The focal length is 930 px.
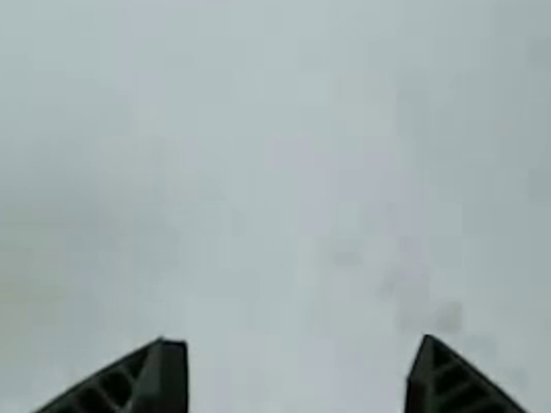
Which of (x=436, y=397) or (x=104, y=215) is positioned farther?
(x=104, y=215)

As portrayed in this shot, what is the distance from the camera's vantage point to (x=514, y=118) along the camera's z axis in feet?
0.907

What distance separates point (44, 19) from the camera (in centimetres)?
30.1

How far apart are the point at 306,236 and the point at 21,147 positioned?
3.61 inches

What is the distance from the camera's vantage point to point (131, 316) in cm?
25.7

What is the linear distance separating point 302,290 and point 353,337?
0.019 metres

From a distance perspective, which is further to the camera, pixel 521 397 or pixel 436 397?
pixel 521 397

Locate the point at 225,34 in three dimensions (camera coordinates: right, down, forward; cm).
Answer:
(-1.6, -5.4, 29.5)

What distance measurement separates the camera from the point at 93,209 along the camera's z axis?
0.890 feet

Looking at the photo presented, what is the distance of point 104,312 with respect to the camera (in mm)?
258

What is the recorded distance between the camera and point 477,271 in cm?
25.7

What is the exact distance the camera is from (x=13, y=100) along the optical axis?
28.9cm

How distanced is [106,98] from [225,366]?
94 mm

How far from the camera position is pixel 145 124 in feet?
0.927

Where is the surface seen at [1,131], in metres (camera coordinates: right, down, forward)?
(-0.085, -0.023, 0.284)

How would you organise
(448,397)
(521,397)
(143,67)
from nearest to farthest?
(448,397) → (521,397) → (143,67)

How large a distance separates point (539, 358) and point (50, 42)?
17.6cm

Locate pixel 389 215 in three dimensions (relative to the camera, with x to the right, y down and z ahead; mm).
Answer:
(32, 3, 266)

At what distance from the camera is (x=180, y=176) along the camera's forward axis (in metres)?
0.274

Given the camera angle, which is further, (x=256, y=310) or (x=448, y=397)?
(x=256, y=310)

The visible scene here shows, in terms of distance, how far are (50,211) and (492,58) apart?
140 millimetres

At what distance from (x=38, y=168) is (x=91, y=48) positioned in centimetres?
4.4

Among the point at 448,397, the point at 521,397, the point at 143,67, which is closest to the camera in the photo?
the point at 448,397
